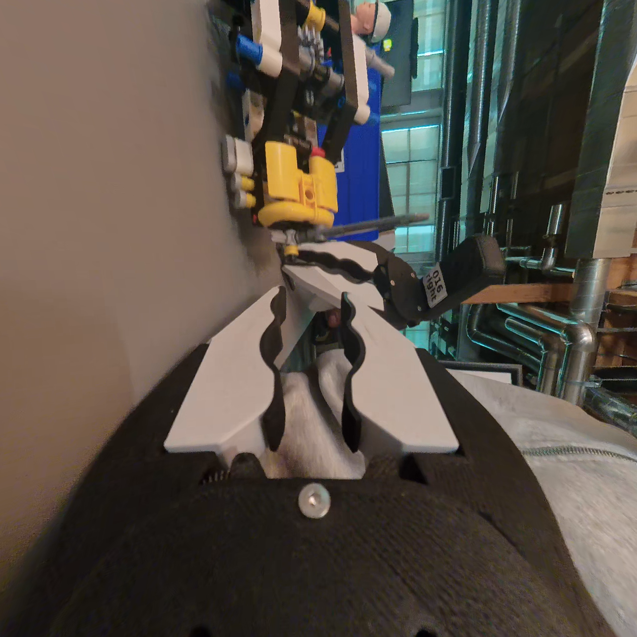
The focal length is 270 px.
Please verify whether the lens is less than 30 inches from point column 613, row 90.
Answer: no
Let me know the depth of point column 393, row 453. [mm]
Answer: around 65 millimeters
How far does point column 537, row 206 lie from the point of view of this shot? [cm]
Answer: around 346.8 centimeters
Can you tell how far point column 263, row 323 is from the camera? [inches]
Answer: around 4.1 inches
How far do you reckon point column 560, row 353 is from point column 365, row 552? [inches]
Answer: around 125.1 inches
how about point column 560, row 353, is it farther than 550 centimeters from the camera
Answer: no
